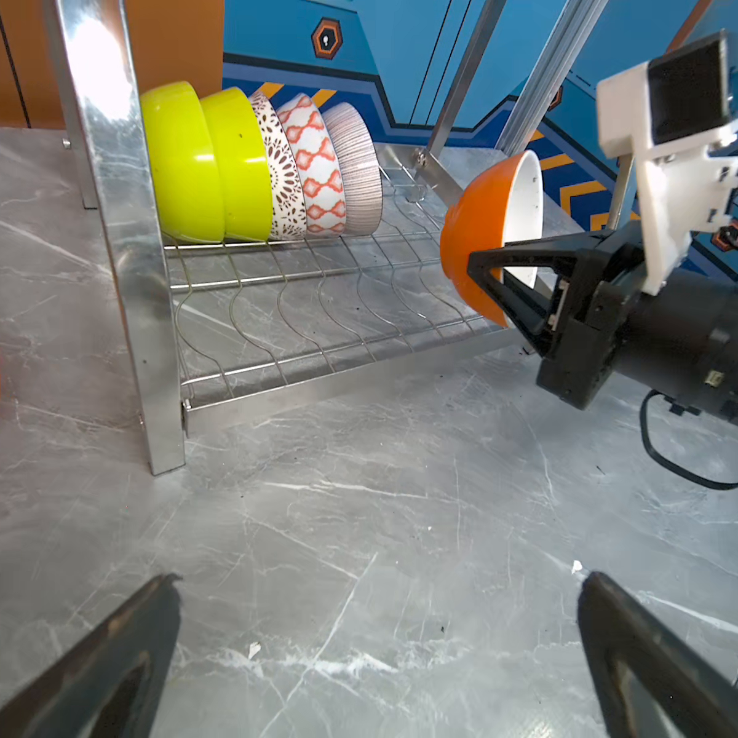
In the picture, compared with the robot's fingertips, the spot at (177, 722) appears lower.
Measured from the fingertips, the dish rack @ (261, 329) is 301 millimetres away.
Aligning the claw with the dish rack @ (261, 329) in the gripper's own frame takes 107 millimetres left and 53 millimetres down.
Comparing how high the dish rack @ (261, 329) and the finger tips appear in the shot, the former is higher.
